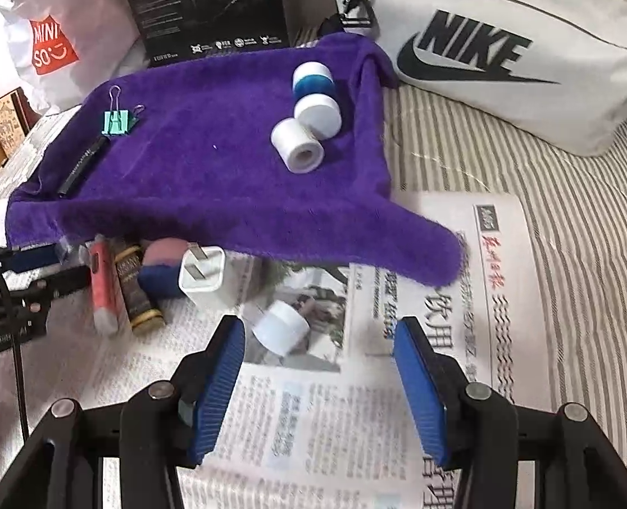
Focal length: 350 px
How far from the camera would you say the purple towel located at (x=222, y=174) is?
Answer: About 10.1 in from the camera.
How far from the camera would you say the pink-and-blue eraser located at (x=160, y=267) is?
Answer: About 7.7 in from the camera.
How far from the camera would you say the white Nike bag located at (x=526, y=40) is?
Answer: About 7.3 in from the camera.
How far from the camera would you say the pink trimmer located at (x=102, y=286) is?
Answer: About 8.0 in from the camera.
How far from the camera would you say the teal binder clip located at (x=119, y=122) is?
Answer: About 12.2 in from the camera.
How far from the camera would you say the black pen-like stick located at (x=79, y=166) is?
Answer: About 11.1 in from the camera.
